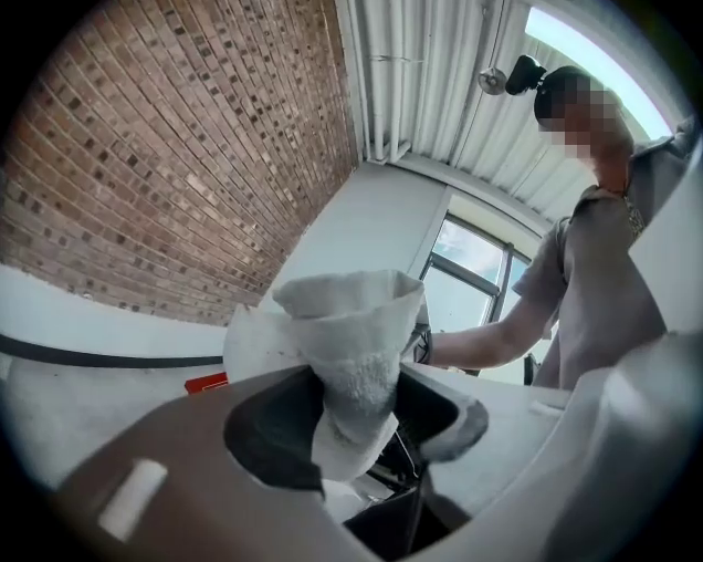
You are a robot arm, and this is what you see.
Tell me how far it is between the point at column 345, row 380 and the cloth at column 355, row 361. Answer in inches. ~0.4 inches
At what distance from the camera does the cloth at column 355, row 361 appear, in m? ~0.066 meters
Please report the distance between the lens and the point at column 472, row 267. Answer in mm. ~1584 millimeters
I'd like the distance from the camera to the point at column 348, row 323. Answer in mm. ~66 millimeters
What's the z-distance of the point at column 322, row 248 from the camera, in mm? ~1520 millimeters
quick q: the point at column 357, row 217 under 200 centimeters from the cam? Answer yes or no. yes
